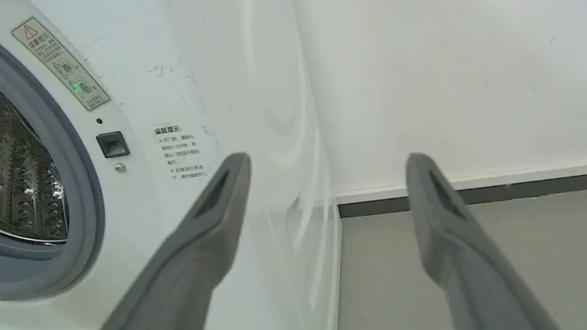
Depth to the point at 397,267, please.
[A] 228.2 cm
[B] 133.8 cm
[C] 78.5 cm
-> C
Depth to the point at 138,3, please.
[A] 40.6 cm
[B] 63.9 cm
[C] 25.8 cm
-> C
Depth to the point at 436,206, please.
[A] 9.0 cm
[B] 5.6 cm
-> A
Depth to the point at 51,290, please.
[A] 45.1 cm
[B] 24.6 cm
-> A
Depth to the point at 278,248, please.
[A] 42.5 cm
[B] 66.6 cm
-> A
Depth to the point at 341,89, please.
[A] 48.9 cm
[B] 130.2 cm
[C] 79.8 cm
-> C
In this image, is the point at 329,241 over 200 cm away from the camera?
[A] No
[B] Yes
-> A
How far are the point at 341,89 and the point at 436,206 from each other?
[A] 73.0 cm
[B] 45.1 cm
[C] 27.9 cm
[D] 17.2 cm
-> A
